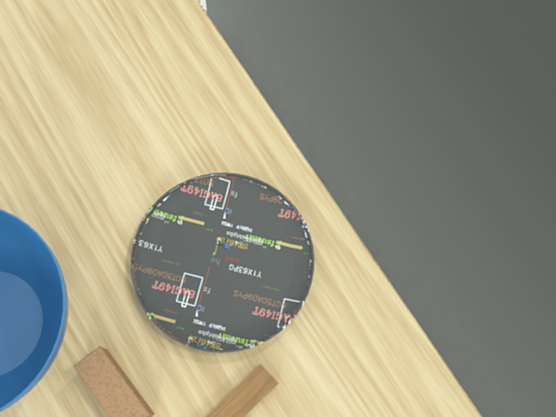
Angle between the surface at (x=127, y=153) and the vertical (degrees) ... 90
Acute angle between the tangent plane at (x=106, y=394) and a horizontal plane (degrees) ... 0
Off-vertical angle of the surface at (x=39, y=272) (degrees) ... 36
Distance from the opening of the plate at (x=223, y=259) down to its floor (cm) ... 1.1
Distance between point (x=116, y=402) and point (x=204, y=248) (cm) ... 15.4
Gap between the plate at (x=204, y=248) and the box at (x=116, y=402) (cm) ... 4.5
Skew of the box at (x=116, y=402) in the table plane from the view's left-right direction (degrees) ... 51
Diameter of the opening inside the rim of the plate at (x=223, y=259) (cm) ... 16.0
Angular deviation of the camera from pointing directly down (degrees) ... 16
